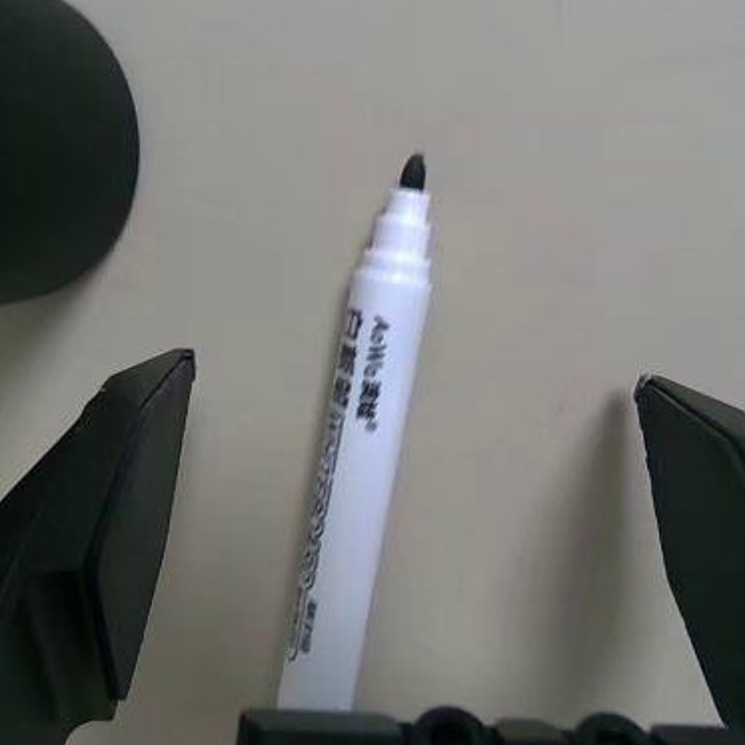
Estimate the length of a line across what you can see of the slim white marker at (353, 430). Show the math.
Real size: about 1.4 cm
Edge pixels: (323, 425), (399, 439)
Size in the image = sqrt((399 - 323)^2 + (439 - 425)^2) = 77 px
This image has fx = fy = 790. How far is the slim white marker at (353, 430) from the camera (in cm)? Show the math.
Distance from the camera = focal length * real size / size in the image = 790 * 1.4 / 77 = 14.4 cm
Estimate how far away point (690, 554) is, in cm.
10.4
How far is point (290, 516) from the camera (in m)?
0.153
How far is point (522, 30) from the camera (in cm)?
12.8
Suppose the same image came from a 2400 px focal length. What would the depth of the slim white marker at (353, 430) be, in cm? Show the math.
Distance from the camera = focal length * real size / size in the image = 2400 * 1.4 / 77 = 43.6 cm
